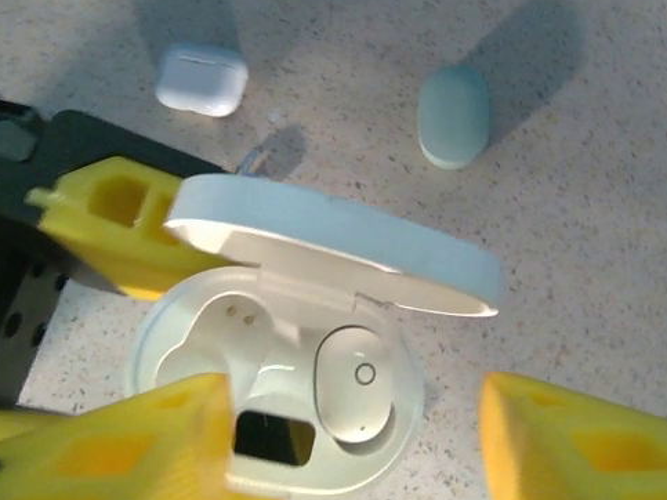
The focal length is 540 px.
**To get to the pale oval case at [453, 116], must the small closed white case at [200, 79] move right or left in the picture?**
Right

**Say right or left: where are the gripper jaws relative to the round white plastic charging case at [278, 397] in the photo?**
Right

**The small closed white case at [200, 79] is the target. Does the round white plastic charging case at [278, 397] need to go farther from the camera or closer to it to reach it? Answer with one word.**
Farther

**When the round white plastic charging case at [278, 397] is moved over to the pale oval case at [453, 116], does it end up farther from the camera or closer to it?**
Farther

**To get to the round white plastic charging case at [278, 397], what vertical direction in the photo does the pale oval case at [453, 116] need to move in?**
Down

